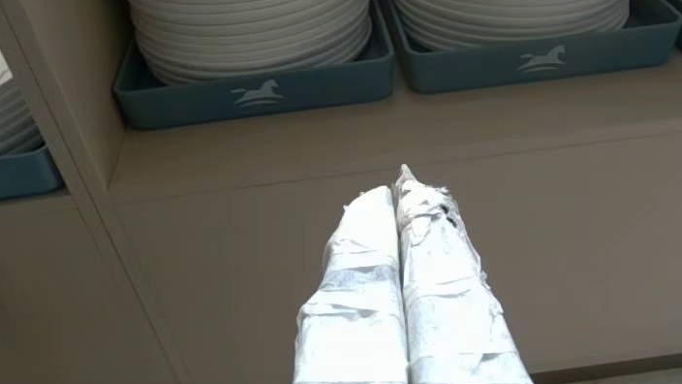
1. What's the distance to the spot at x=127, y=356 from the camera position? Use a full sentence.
The range from the camera to the spot at x=127, y=356 is 0.654m.
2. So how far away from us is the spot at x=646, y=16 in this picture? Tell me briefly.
The spot at x=646, y=16 is at a depth of 0.596m.
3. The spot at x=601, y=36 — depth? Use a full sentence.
The photo places the spot at x=601, y=36 at a depth of 0.561m.
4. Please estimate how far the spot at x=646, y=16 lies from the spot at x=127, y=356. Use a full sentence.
The direct distance between the spot at x=646, y=16 and the spot at x=127, y=356 works out to 0.623m.
